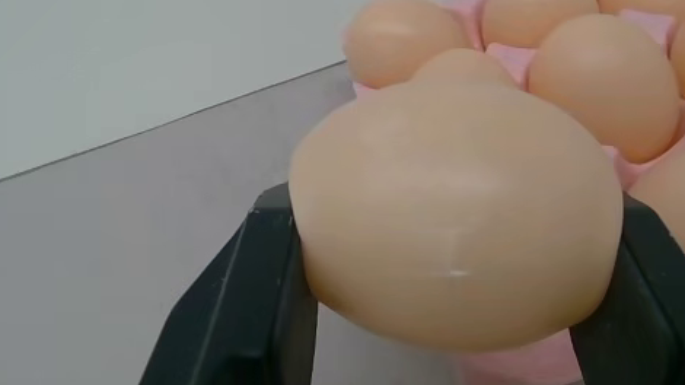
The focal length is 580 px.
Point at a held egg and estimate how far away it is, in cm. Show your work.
Location: (456, 213)
Opposite edges: (295, 217), (621, 217)
Apparent span = 621 - 295 = 326 px
True span ≈ 4.2 cm
Distance = focal length × true span / apparent span = 580 × 4.2 / 326 = 7.5 cm
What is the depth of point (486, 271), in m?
0.068
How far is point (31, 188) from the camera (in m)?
0.196
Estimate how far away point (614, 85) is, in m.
0.146
